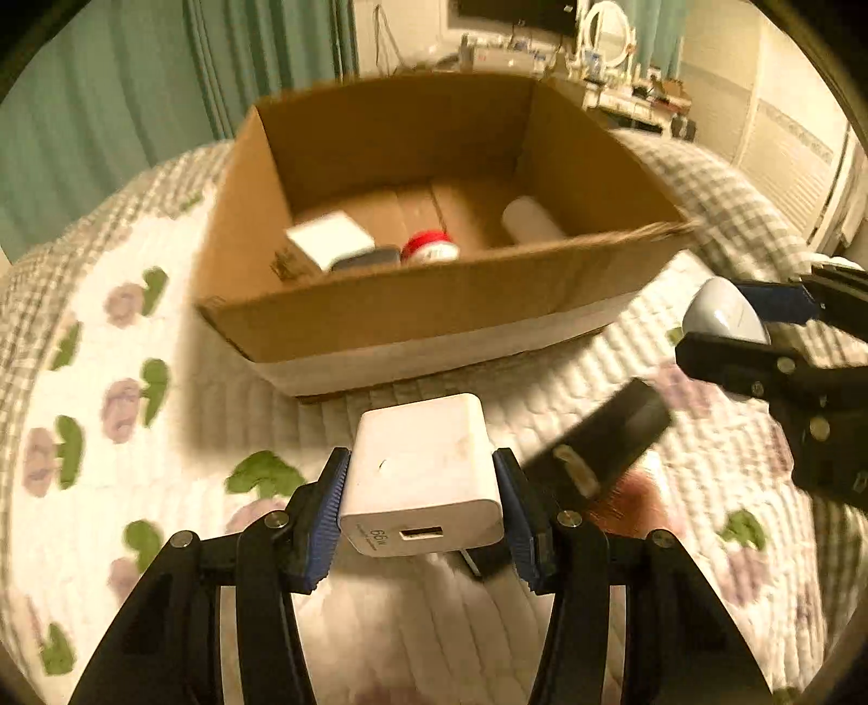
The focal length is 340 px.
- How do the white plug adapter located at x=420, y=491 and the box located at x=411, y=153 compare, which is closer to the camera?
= white plug adapter
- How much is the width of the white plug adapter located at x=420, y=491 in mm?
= 49
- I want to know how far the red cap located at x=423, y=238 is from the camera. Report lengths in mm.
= 191
